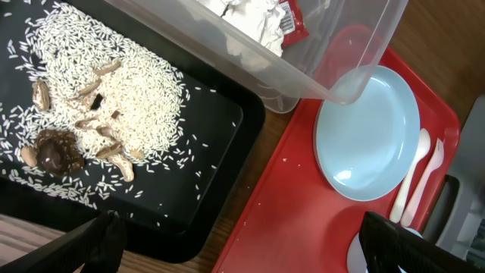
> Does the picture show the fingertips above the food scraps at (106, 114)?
No
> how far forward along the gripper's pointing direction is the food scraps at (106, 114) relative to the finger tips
5.9 in
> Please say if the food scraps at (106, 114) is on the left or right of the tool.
Left
